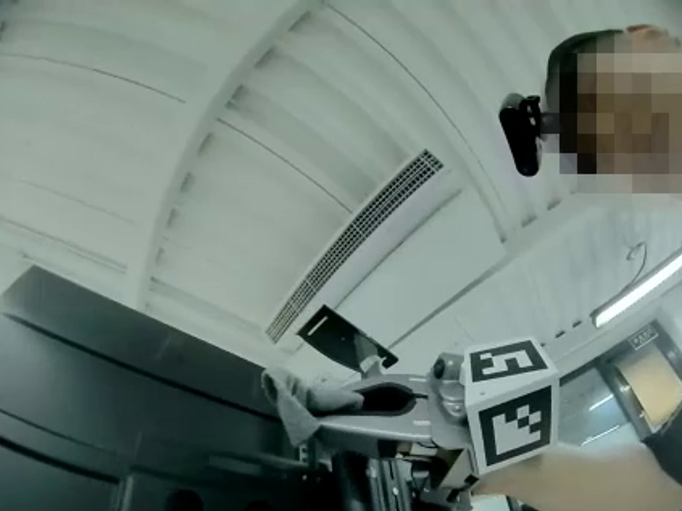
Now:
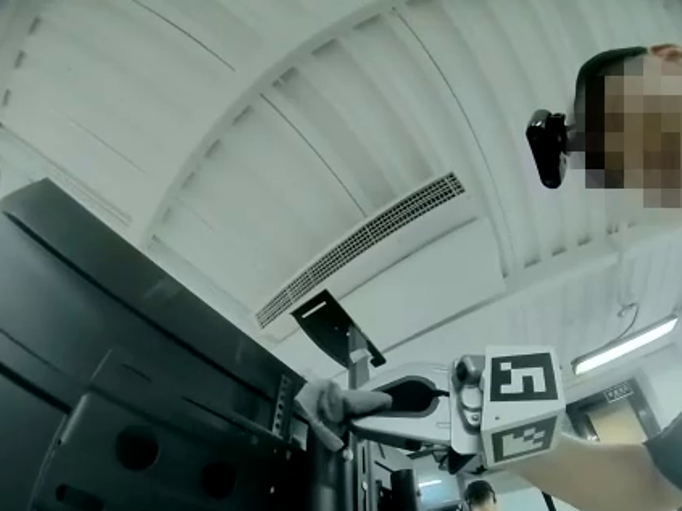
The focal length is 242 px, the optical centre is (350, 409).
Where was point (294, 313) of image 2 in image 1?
[299, 332]
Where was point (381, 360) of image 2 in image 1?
[392, 359]
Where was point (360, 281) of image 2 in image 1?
[359, 278]
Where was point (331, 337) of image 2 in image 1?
[339, 348]
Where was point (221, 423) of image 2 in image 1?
[253, 467]
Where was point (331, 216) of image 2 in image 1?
[317, 221]
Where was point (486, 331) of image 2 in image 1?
[496, 300]
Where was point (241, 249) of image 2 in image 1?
[237, 271]
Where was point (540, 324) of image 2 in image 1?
[550, 283]
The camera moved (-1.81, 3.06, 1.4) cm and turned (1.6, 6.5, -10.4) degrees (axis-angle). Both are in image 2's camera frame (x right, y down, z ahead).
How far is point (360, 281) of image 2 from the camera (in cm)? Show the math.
Match in image 1: (359, 278)
Lens distortion: too large to triangulate
Depth ≈ 126.5 cm
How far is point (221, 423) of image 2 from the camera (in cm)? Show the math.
Match in image 1: (253, 467)
Lens distortion: too large to triangulate
Depth ≈ 19.9 cm
